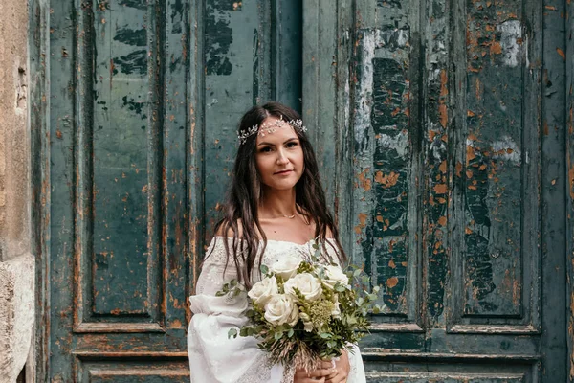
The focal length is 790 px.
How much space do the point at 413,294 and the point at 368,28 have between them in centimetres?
131

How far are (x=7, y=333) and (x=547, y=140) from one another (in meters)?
2.63

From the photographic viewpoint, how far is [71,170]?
3812 mm

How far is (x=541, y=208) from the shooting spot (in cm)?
382

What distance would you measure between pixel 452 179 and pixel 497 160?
0.24m

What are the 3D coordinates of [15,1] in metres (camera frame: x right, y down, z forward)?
(-1.21, -0.85, 3.54)

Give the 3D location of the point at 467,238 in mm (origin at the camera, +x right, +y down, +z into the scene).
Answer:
(875, 230, 3838)

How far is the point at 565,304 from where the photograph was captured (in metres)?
3.81

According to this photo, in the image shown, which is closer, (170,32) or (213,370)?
(213,370)

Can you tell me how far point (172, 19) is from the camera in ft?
12.5

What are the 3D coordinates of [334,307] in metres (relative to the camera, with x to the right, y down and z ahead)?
(0.17, 0.42, 2.84)

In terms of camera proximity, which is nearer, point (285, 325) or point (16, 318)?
point (285, 325)

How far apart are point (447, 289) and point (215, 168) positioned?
1.26 metres

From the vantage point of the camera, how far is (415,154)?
12.6 feet

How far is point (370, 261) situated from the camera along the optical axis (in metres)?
3.83

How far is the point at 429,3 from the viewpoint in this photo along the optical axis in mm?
3850

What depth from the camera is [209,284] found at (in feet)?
10.5

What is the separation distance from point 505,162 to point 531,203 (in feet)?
0.77

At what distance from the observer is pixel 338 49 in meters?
3.84

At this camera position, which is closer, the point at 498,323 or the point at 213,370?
the point at 213,370

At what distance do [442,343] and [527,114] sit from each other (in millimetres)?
1182
